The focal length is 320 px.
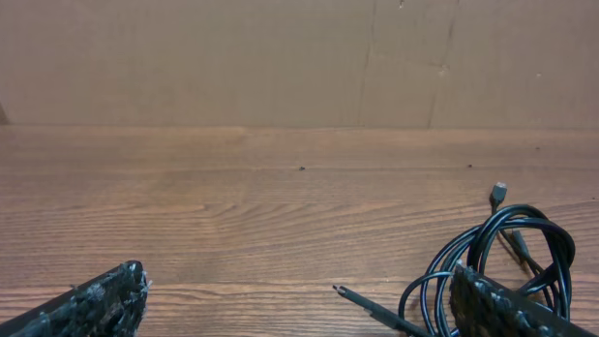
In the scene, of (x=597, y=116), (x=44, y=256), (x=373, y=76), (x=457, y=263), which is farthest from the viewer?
(x=597, y=116)

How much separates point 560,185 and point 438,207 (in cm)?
21.8

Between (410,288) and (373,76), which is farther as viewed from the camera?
(373,76)

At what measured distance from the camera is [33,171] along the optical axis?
0.46 metres

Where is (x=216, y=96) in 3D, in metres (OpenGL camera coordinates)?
(-0.156, 0.135, -0.591)

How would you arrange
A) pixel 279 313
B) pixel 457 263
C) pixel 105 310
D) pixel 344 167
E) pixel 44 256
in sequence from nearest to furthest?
1. pixel 105 310
2. pixel 457 263
3. pixel 279 313
4. pixel 44 256
5. pixel 344 167

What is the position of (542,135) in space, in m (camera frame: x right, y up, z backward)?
(0.489, 0.067, -0.619)

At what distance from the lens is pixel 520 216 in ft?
0.89

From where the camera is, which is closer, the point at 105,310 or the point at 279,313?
the point at 105,310

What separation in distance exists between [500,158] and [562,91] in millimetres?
248

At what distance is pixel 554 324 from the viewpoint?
61 mm

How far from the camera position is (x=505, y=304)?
71 mm

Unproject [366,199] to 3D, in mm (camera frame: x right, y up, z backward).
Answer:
(88, -42, -415)

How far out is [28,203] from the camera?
15.59 inches

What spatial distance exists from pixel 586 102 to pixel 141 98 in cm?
88.8

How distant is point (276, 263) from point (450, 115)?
1.643ft

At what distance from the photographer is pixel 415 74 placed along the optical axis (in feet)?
1.93

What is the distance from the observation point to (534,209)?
0.851 feet

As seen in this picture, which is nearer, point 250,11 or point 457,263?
point 457,263

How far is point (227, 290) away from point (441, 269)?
0.19 m

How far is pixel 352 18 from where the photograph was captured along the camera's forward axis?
0.54m

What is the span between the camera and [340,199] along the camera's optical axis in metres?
0.41

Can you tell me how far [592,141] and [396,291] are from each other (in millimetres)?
596
